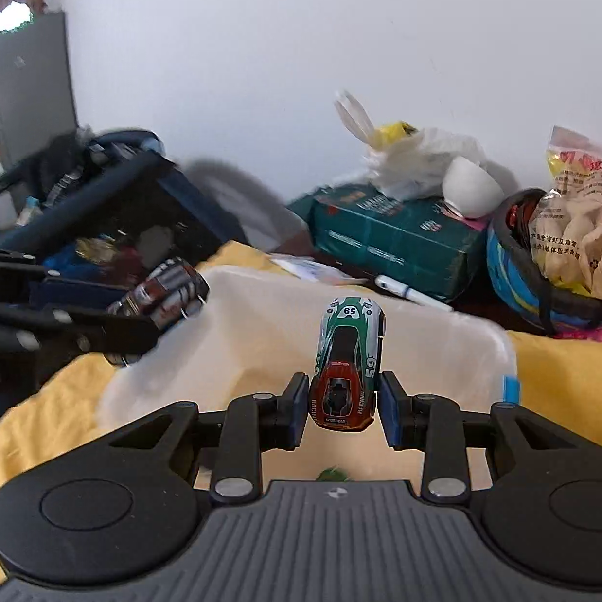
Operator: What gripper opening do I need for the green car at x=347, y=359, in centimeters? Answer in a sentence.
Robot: The estimated width of the green car at x=347, y=359 is 2.3 centimeters.
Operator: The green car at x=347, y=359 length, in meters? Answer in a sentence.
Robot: The actual length of the green car at x=347, y=359 is close to 0.053 meters.
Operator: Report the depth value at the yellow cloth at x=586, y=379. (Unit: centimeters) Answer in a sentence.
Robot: The camera sees the yellow cloth at x=586, y=379 at a depth of 30.5 centimeters.
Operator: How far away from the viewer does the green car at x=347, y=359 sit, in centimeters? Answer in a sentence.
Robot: Along the camera's viewing axis, the green car at x=347, y=359 is 12.9 centimeters out.
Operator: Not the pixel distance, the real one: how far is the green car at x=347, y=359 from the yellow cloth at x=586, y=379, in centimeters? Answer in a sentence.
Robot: The direct distance between the green car at x=347, y=359 and the yellow cloth at x=586, y=379 works out to 30.5 centimeters.
